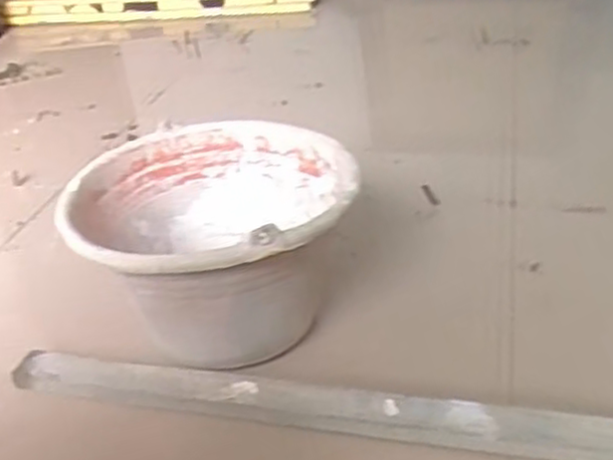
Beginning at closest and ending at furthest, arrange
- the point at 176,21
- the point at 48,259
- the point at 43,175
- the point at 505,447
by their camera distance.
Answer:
the point at 505,447
the point at 48,259
the point at 43,175
the point at 176,21

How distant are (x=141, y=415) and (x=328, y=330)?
0.607 feet

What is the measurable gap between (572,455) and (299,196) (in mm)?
353

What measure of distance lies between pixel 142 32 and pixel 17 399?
1.161m

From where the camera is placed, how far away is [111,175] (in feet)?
2.300

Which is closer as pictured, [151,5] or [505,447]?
[505,447]

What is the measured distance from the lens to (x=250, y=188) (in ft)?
2.481

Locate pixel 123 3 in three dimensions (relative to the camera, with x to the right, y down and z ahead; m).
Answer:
(-0.406, -0.504, 1.641)

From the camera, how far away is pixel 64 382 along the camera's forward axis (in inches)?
25.83

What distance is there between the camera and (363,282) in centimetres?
75.2

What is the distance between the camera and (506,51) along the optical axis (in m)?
1.390

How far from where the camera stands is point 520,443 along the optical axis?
0.550 metres

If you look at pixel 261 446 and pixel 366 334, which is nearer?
pixel 261 446

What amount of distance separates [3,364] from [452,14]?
1.107 m

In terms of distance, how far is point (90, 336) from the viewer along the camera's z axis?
69.3 centimetres

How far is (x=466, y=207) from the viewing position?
2.863 feet

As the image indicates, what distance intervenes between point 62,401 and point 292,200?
28.6cm

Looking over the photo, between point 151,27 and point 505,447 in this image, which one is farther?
point 151,27

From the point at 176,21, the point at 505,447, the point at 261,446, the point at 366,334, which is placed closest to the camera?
the point at 505,447

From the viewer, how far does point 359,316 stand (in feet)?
2.304

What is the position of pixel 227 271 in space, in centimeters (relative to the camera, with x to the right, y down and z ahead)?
(-6.0, 3.1, 55.9)

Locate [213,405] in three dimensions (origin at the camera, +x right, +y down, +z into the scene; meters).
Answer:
(-0.078, 0.147, 0.615)

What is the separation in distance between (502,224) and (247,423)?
1.229 ft
